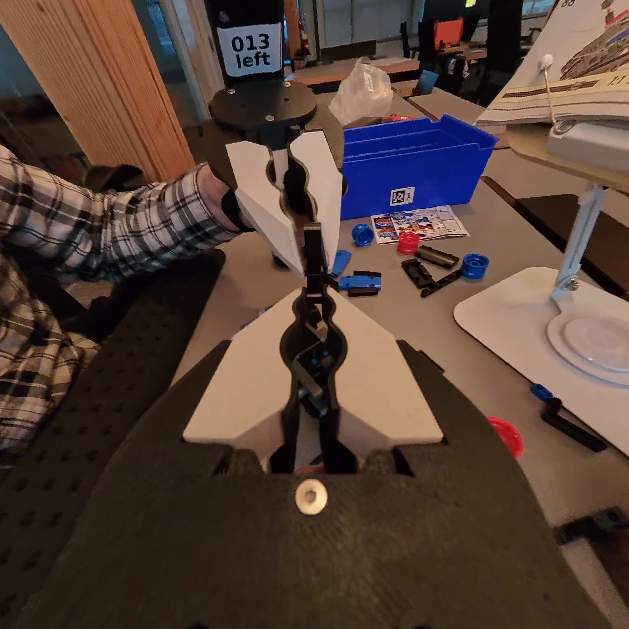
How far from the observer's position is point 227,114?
17.5 centimetres

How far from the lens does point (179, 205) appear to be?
11.93 inches

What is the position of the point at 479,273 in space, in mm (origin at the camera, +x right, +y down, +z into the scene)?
(214, -53, 343)

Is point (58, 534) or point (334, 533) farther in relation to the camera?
point (58, 534)

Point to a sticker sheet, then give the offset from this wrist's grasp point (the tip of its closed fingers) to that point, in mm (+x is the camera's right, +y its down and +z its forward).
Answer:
(418, 224), offset (181, -141, 306)

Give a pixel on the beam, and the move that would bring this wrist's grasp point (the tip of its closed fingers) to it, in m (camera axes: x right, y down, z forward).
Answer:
(312, 248), offset (-0.001, -0.018, -0.023)

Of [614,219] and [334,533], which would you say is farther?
[614,219]

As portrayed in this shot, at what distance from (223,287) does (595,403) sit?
430mm

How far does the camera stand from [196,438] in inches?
2.49

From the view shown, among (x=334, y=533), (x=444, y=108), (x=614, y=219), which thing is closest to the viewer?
(x=334, y=533)

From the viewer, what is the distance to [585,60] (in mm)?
196

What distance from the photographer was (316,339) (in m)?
0.217

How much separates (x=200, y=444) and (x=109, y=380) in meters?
0.287

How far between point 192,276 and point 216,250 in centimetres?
7.6

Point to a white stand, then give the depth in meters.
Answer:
(544, 323), 0.283 meters

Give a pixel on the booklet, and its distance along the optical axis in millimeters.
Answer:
(578, 68), 198 millimeters

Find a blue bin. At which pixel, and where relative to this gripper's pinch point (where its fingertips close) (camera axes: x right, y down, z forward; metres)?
(411, 163), offset (0.157, -0.228, 0.273)

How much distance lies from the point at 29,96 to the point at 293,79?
6.917 feet

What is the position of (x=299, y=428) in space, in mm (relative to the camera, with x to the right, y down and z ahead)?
(-14, 105, 241)

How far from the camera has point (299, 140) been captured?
0.171m

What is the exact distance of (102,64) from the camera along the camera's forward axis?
1.634 feet

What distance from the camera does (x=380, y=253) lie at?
0.415m
